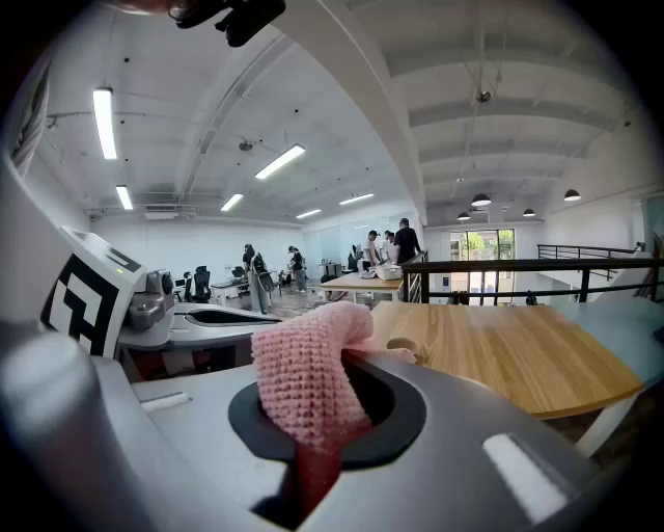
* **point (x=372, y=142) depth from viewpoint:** 3.17 m
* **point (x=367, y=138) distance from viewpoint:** 3.02 m
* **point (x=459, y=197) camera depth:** 5.13 m
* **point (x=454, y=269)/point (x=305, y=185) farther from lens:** Point (x=305, y=185)
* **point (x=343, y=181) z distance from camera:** 5.11 m
